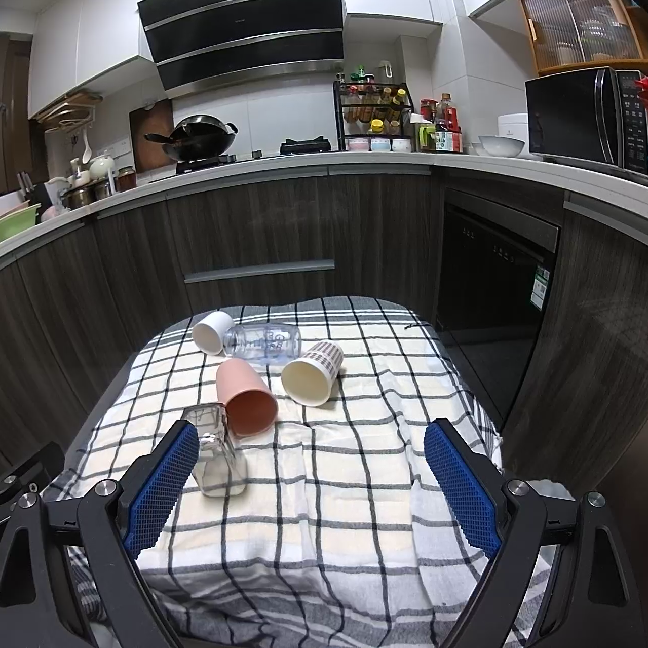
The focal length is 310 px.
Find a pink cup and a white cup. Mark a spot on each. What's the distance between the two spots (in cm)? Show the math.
Pink cup: pixel (251, 406), depth ~ 40.7 cm
White cup: pixel (307, 379), depth ~ 42.9 cm
Gap across the image ~ 8.3 cm
Depth gap = 42.9 - 40.7 = 2.2 cm
Total distance = sqrt(gap across the image**2 + depth gap**2) = sqrt(8.3**2 + 2.2**2) = 8.6 cm
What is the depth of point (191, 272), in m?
1.155
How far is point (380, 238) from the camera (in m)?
1.081
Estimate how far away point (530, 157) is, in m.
0.661
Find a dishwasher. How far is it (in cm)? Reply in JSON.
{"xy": [499, 253], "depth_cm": 66.3}
